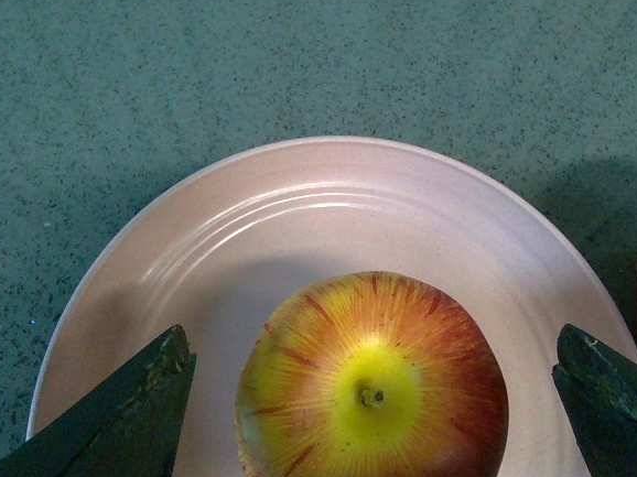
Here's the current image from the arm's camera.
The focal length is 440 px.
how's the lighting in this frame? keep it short fairly dim, with soft shadows
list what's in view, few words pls apple, pale pink plate, speckled green surface, two dark gripper fingers
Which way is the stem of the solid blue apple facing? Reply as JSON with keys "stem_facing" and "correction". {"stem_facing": "toward the camera", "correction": "the apple is red and yellow, not solid blue"}
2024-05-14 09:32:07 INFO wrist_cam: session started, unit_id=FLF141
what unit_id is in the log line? The unit_id in the log line is FLF141.
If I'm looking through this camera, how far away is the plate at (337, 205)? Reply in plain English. From the viewpoint of this photo, the plate at (337, 205) is 0.193 m away.
